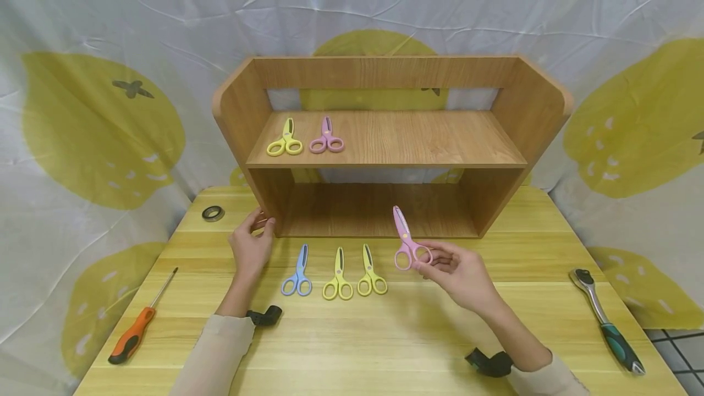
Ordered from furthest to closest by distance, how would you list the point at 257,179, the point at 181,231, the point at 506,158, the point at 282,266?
the point at 181,231, the point at 282,266, the point at 257,179, the point at 506,158

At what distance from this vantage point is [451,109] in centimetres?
57.9

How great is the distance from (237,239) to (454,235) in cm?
48.3

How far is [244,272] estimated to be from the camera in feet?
1.544

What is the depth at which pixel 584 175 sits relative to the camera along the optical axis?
24.99 inches

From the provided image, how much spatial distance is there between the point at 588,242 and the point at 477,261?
457 mm

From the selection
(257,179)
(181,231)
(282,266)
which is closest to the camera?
(257,179)

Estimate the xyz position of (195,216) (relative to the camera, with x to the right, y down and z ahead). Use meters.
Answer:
(-0.438, 0.054, 0.693)

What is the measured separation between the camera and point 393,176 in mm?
740

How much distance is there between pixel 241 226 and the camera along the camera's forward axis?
51.4 centimetres

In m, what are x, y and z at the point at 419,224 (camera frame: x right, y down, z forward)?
(0.150, 0.072, 0.653)

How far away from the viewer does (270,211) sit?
0.567 metres

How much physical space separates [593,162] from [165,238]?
3.446ft

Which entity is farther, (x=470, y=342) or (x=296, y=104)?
(x=296, y=104)

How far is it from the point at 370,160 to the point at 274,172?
0.267 metres

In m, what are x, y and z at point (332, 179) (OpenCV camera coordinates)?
(-0.079, -0.060, 0.750)

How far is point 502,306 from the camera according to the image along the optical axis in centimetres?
35.5

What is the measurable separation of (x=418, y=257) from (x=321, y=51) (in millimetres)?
444

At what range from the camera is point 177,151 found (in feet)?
2.105

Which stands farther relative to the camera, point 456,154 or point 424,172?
point 424,172

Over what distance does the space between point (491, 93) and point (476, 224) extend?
33.3 centimetres

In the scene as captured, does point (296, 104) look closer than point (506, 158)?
No

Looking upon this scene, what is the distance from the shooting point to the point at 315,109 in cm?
58.2
